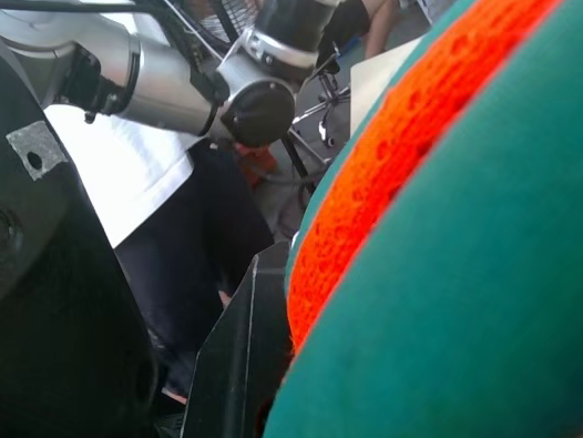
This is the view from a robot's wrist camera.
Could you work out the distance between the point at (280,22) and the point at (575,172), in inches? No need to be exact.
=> 13 in.
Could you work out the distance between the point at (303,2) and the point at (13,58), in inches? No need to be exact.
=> 8 in.
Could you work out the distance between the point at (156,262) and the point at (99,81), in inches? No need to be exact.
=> 15 in.
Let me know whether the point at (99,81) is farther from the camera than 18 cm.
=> Yes.
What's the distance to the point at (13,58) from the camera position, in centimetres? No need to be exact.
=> 23 cm.
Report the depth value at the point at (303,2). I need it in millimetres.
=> 325 mm.
